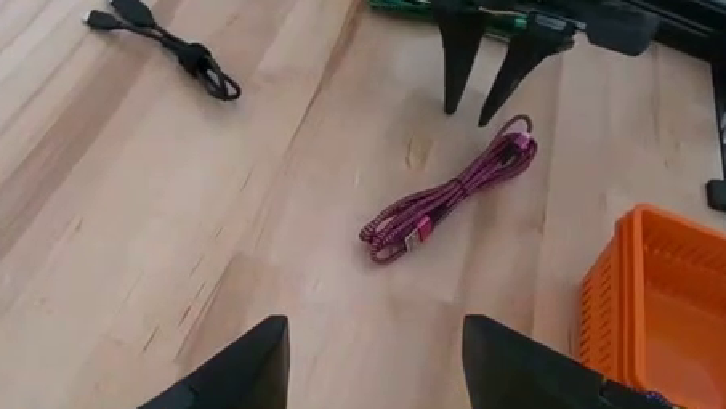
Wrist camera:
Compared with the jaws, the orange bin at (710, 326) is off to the right.
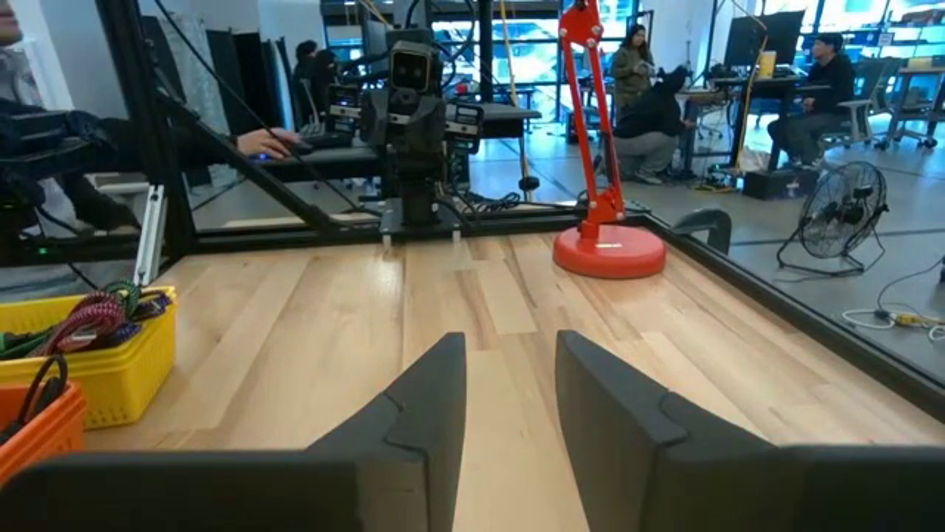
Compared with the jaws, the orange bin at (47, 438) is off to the left.
